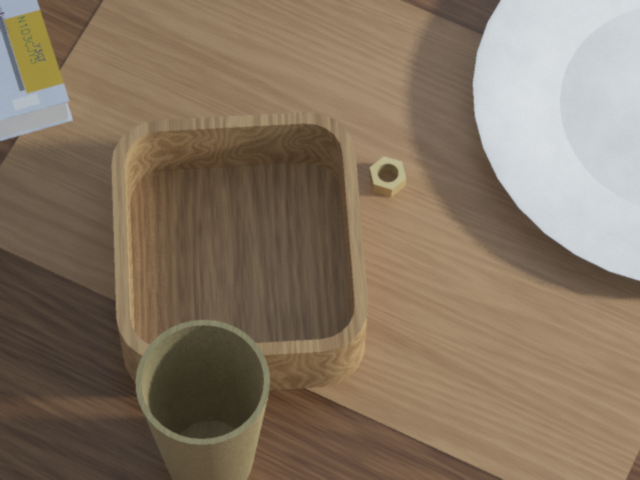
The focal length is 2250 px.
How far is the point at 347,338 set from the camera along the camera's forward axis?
1.22m

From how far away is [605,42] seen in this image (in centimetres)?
135.9

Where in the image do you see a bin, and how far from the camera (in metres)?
(243, 239), 1.301 metres

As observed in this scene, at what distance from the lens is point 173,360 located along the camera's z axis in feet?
3.87

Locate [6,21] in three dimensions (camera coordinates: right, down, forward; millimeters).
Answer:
(-186, -130, 1336)

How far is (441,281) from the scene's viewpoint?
4.246 ft

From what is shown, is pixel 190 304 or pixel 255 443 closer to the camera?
pixel 255 443

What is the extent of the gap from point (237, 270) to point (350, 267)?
75 millimetres

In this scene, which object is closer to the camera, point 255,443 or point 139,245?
point 255,443

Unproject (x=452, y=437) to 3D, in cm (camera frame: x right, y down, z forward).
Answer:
(7.4, 11.0, 125.3)

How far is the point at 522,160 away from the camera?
4.307 feet

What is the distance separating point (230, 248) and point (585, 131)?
222 mm

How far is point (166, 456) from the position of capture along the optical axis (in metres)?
1.18

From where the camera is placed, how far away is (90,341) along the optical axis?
4.187 ft

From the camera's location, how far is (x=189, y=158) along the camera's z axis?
1.31 m

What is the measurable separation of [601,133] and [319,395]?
23.4cm

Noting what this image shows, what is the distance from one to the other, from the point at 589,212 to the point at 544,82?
0.297ft
